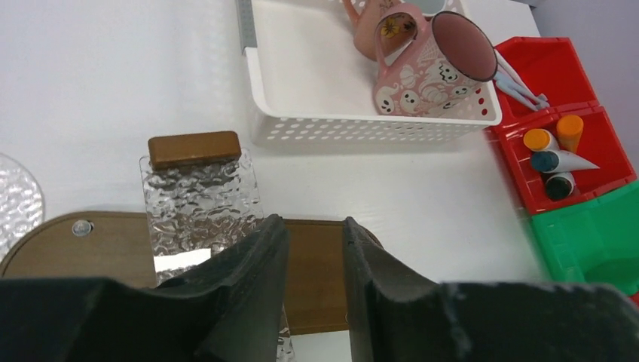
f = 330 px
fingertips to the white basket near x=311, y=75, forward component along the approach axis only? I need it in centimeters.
26.7
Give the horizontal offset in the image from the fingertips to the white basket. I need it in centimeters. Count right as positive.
-1.3
